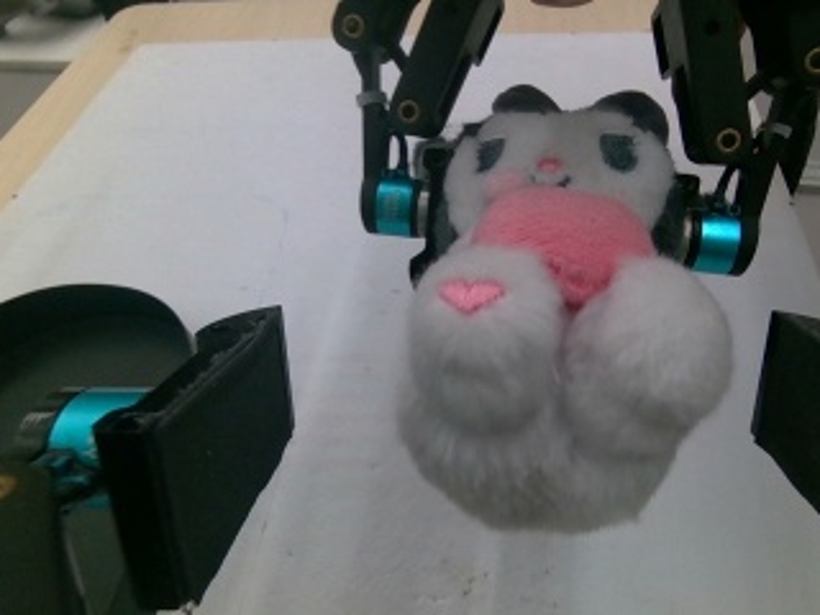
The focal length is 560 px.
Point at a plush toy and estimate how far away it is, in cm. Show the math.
Position in the image: (570, 334)
Edge pixels: (414, 299), (723, 320)
Size in the image = √((723 − 414)² + (320 − 299)²) = 310 px
Physical size ≈ 4.1 cm
Distance = focal length × physical size / size in the image = 560 × 4.1 / 310 = 7.4 cm
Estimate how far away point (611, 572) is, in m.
0.22
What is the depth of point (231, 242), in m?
0.34
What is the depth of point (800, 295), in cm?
28.4
